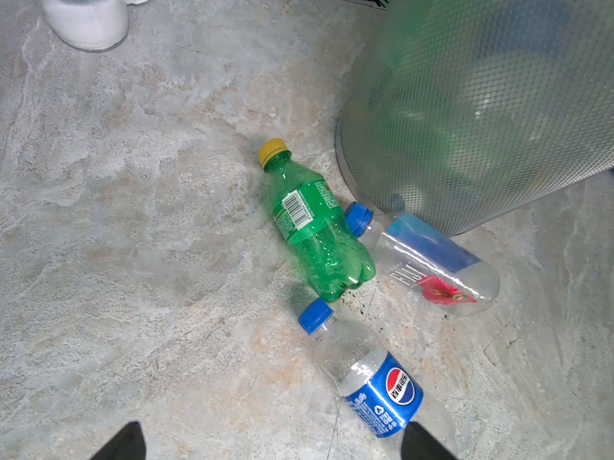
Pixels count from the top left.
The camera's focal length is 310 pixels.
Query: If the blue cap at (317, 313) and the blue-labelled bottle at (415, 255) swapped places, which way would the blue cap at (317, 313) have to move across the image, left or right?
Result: right
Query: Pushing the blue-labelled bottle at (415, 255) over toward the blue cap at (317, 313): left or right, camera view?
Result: left
